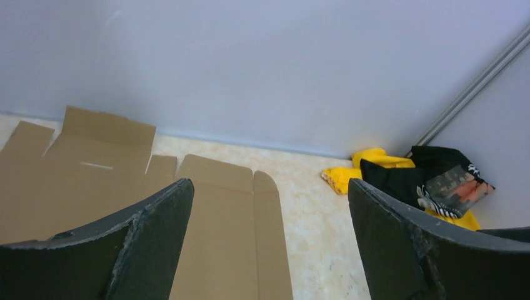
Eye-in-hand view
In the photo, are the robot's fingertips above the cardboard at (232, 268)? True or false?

true

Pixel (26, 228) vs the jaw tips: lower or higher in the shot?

lower

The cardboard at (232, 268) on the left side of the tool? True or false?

true

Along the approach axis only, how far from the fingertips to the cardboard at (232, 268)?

6.9 cm

